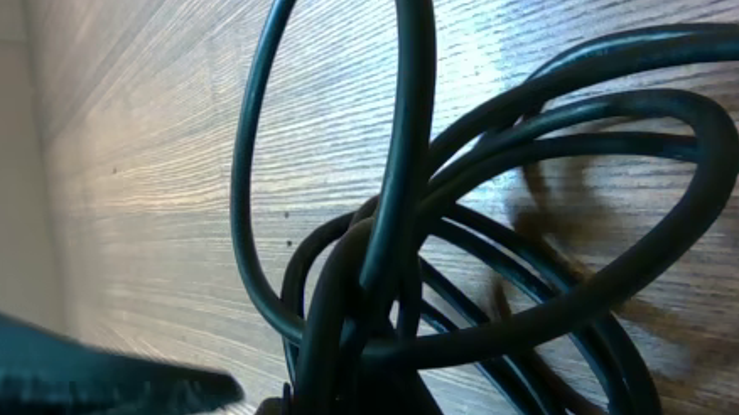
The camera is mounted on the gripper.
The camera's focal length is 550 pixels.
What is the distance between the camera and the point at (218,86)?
31.2 cm
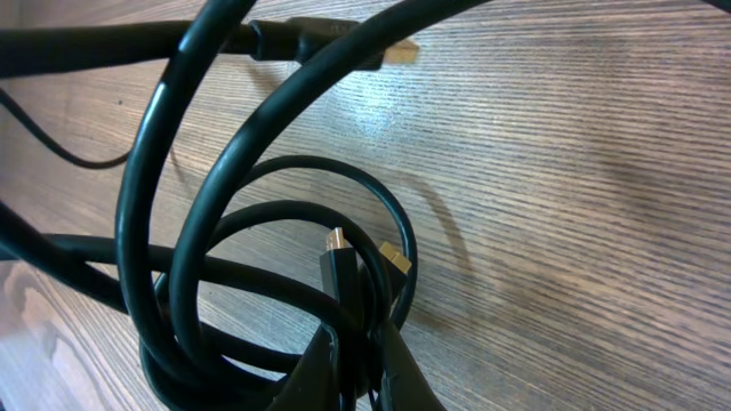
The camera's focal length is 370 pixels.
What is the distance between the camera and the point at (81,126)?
40.9 cm
